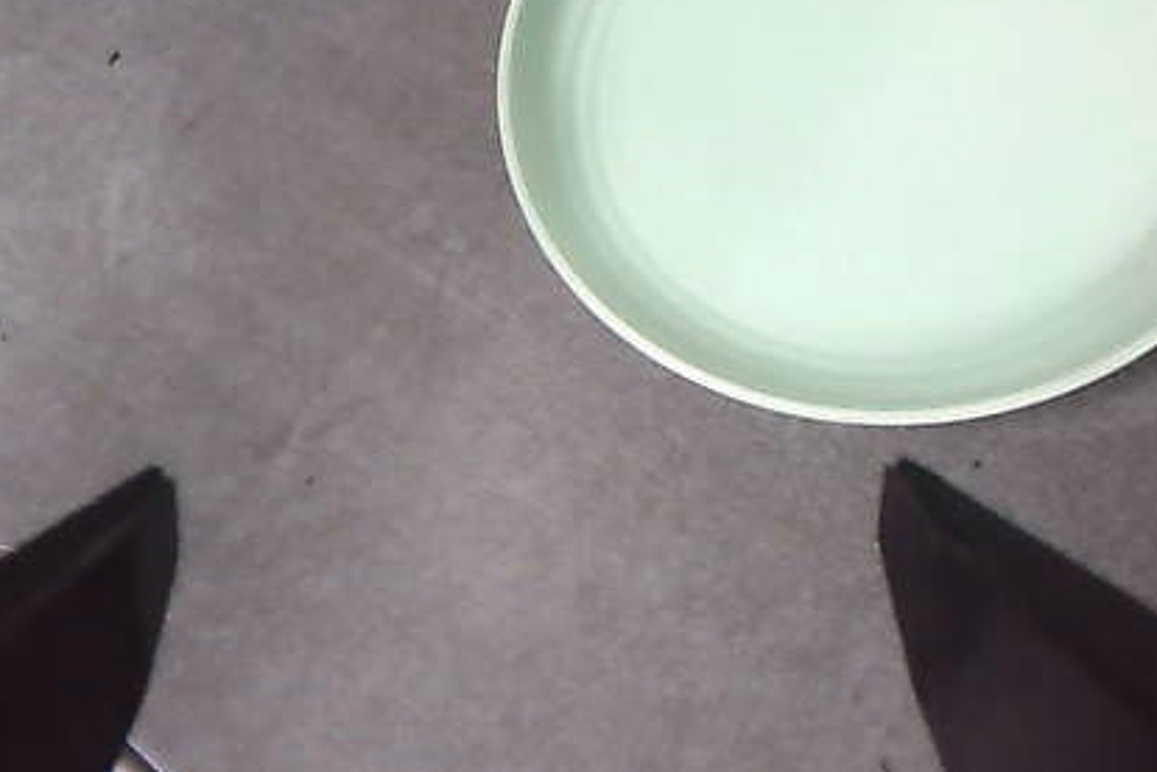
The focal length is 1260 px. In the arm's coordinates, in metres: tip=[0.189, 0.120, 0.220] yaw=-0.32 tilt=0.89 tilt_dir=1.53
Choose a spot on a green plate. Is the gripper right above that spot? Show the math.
Green plate: pixel (912, 54)
Spot straight below the gripper: (801, 705)
Error right in the picture ~ 0.046 m
Error up in the picture ~ 0.163 m
Picture right, in the arm's axes = (cos(yaw), sin(yaw)) = (cos(-0.32), sin(-0.32)) = (0.949, -0.315)
Picture up, in the arm's axes = (-sin(yaw), cos(yaw)) = (0.315, 0.949)
Move = error right * picture right + error up * picture up = 0.046 * (0.949, -0.315) + 0.163 * (0.315, 0.949) = (0.095, 0.140) m
New position = tip + move = (0.189, 0.120) + (0.095, 0.140) = (0.284, 0.260) m
Length of the move = sqrt(0.095**2 + 0.140**2) = 0.169 m
Lined up (within 0.02 m)? 0.169 >= 0.02, so no
